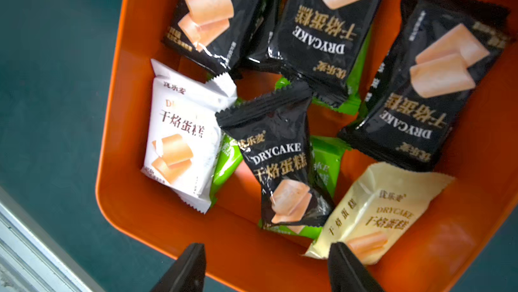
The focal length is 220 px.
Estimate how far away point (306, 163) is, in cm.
12.5
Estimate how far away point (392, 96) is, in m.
0.113
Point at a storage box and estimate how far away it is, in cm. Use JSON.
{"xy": [505, 137], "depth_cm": 10.2}
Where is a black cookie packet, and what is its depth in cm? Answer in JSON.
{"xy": [450, 42], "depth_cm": 10.4}
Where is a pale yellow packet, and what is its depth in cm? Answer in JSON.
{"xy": [388, 197], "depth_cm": 12.3}
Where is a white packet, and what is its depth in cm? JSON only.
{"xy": [185, 136], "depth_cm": 13.2}
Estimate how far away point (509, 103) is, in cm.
10.4
